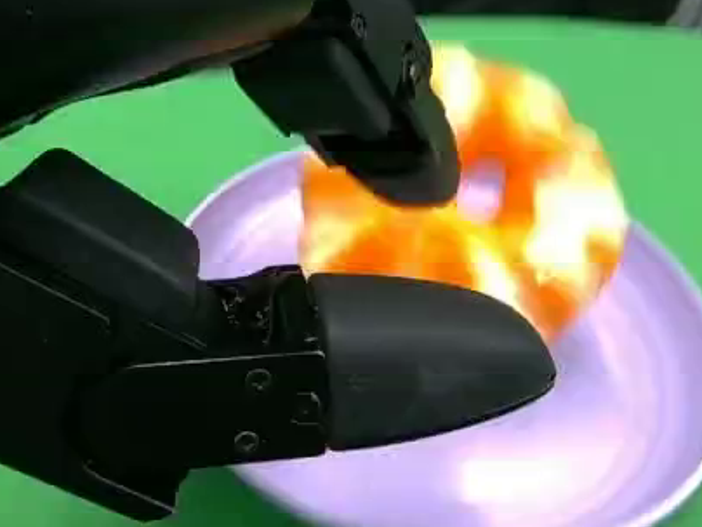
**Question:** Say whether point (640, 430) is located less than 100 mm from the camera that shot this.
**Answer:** Nope

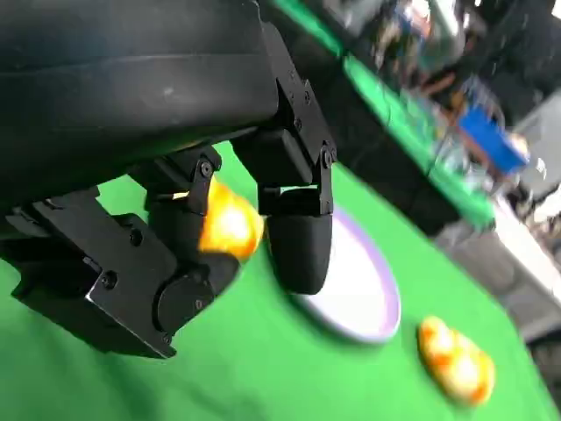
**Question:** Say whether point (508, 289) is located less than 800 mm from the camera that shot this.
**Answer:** Nope

